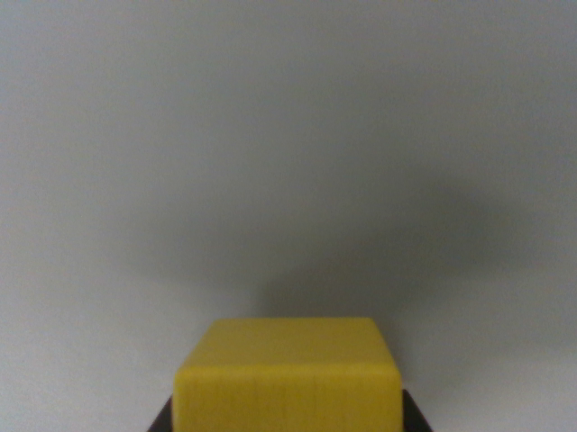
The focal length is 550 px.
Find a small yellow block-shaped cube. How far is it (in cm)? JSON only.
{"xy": [261, 373], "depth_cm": 10.5}
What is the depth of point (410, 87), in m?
0.158
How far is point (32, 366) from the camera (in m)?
0.169
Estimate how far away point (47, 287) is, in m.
0.167
